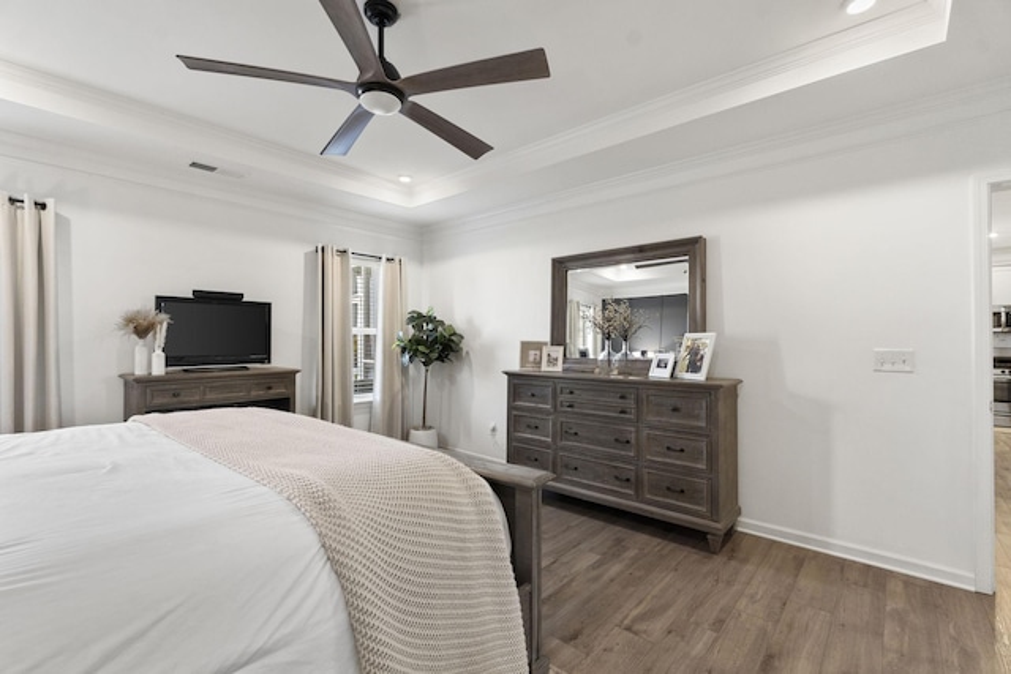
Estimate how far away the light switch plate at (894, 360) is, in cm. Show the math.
Edge pixels: (873, 360), (914, 361)
Actual size ≈ 22.5 cm
Apparent size = √((914 − 873)² + (361 − 360)²) = 41 px
Focal length ≈ 480 px
Depth = focal length × actual size ÷ apparent size = 480 × 22.5 ÷ 41 = 263.4 cm
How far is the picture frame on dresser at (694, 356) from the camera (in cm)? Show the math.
Edge pixels: (700, 332), (689, 380)
Actual size ≈ 31.9 cm
Apparent size = √((700 − 689)² + (380 − 332)²) = 49 px
Depth = focal length × actual size ÷ apparent size = 480 × 31.9 ÷ 49 = 312.5 cm
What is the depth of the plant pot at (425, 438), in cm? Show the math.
Edge pixels: (408, 438), (438, 438)
Actual size ≈ 30.4 cm
Apparent size = 438 − 408 = 30 px
Depth = focal length × actual size ÷ apparent size = 480 × 30.4 ÷ 30 = 486.4 cm
